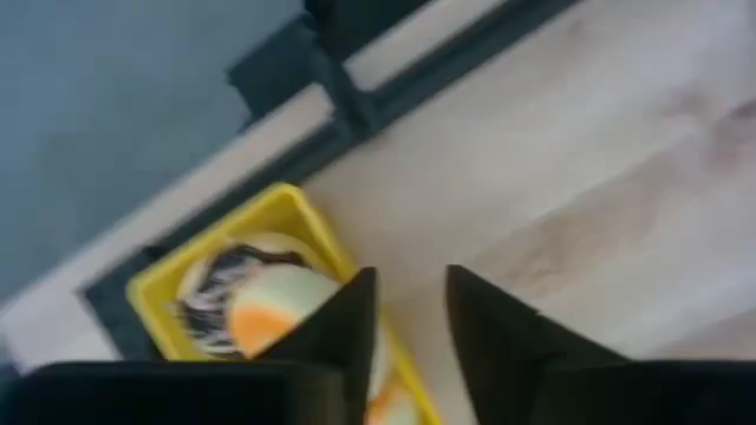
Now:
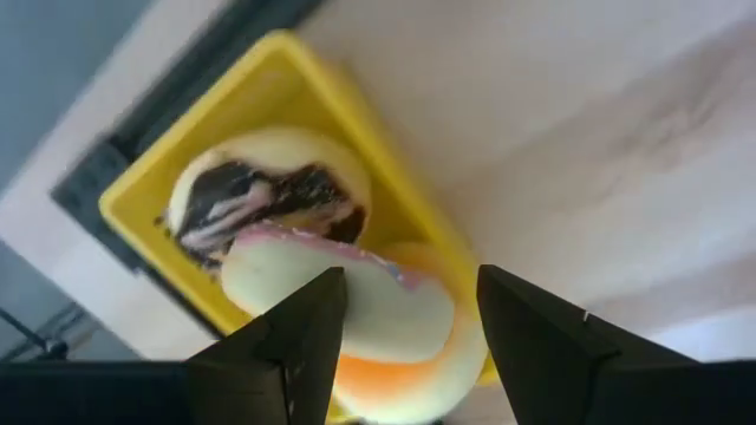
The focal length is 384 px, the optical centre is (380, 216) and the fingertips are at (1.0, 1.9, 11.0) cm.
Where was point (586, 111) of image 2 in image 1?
[487, 250]
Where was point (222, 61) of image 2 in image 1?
[246, 202]
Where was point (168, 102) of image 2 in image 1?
[197, 228]
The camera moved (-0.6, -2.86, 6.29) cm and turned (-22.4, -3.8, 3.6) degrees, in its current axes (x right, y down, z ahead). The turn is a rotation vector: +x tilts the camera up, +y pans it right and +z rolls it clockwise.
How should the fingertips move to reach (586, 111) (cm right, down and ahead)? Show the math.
In image 1: (487, 250)
Lens distortion: small
Corrected for the turn = (487, 250) rotated by (22.4, 3.8, -3.6) degrees = (518, 87)
Shift in x = 518 − 586 = -68 px
Pixels from centre = 518 − 380 = 138 px
Depth = (focal length × move right − pixels from centre × move ahead) ÷ shift = (384 × (-0.6) − 138 × 6.29) ÷ (-68) = (-230.4 − 868.02) ÷ (-68) = -1098.42 ÷ (-68) = 16.2 cm
Right of the camera = (x − centre x) × depth ÷ focal length = (586 − 380) × 16.2 ÷ 384 = 8.7 cm
Down from the camera = (y − centre y) × depth ÷ focal length = (111 − 216) × 16.2 ÷ 384 = -4.4 cm
Offset = (right, down, depth) − fingertips = (8.7, -4.4, 16.2) − (1.0, 1.9, 11.0) = (7.7, -6.3, 5.2) cm
Between the fingers? no
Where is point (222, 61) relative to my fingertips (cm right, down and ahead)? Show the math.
In image 1: (246, 202)
Lens distortion: small
Corrected for the turn = (246, 202) rotated by (22.4, 3.8, -3.6) degrees = (258, 52)
Shift in x = 258 − 222 = 36 px
Pixels from centre = 258 − 380 = -122 px
Depth = (focal length × move right − pixels from centre × move ahead) ÷ shift = (384 × (-0.6) − (-122) × 6.29) ÷ 36 = (-230.4 − (-767.38)) ÷ 36 = 536.98 ÷ 36 = 14.9 cm
Right of the camera = (x − centre x) × depth ÷ focal length = (222 − 380) × 14.9 ÷ 384 = -6.1 cm
Down from the camera = (y − centre y) × depth ÷ focal length = (61 − 216) × 14.9 ÷ 384 = -6.0 cm
Offset = (right, down, depth) − fingertips = (-6.1, -6.0, 14.9) − (1.0, 1.9, 11.0) = (-7.1, -7.9, 3.9) cm
Between the fingers? no
